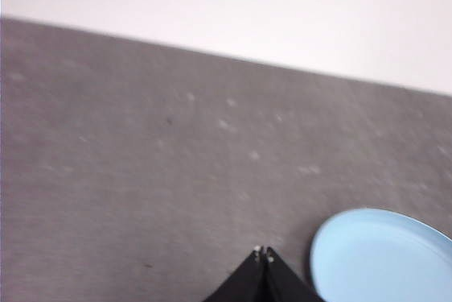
[request] Estimate how much forward motion is left before the fingertips come level with the plate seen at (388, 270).
[reply] Around 218 mm forward.
[request] Figure out whether the plate lies left or right of the hand.
[reply] Right!
